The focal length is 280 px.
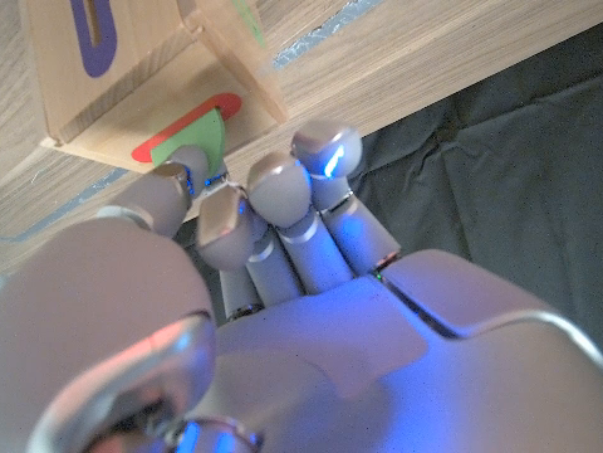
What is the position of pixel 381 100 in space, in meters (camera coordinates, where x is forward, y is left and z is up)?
(0.391, -0.101, 0.153)

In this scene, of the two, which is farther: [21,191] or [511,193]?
[511,193]

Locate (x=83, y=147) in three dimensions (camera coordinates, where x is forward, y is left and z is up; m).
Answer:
(0.119, 0.103, 0.034)

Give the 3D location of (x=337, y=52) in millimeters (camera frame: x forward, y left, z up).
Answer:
(272, -31, 149)

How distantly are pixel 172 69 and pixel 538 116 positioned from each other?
518mm

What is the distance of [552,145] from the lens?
44.6 cm

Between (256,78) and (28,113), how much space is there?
0.209 m

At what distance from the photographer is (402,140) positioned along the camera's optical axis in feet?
1.615

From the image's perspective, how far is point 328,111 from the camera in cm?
36.5

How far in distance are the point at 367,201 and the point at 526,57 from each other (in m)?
0.265

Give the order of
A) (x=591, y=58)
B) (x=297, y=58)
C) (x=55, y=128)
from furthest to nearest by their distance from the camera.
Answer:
(x=591, y=58) → (x=297, y=58) → (x=55, y=128)

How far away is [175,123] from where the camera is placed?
128 mm

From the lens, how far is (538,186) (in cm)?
44.9

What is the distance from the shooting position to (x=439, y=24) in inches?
11.49

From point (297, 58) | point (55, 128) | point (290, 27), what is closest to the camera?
point (55, 128)

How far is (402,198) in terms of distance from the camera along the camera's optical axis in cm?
49.1

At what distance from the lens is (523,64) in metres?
0.450

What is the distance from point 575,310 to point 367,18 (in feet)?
1.491

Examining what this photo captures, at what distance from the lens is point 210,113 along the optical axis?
0.127m

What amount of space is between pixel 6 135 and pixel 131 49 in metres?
0.218

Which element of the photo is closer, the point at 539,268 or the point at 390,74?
the point at 390,74

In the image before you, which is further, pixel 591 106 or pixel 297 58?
pixel 591 106

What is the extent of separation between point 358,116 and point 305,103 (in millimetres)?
108
